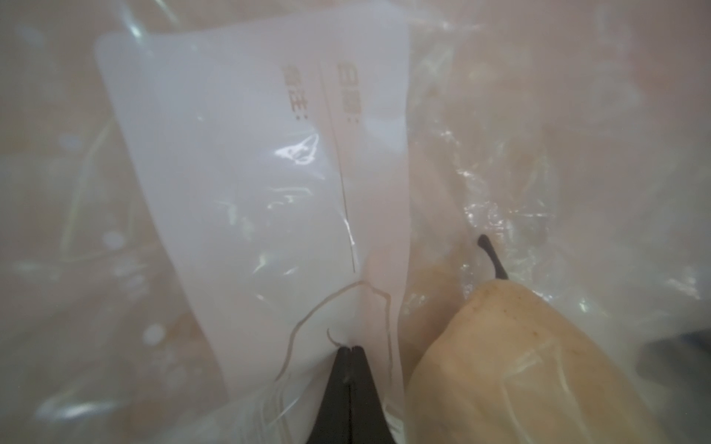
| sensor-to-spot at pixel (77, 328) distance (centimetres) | 6.4 |
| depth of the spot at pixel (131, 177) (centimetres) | 6.2 |
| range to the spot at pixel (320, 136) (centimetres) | 7.5 |
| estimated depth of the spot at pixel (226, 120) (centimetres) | 6.5 |
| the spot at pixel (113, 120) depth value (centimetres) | 5.9 |
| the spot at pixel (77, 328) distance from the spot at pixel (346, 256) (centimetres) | 7.6 |
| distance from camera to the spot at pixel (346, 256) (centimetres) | 9.3 |
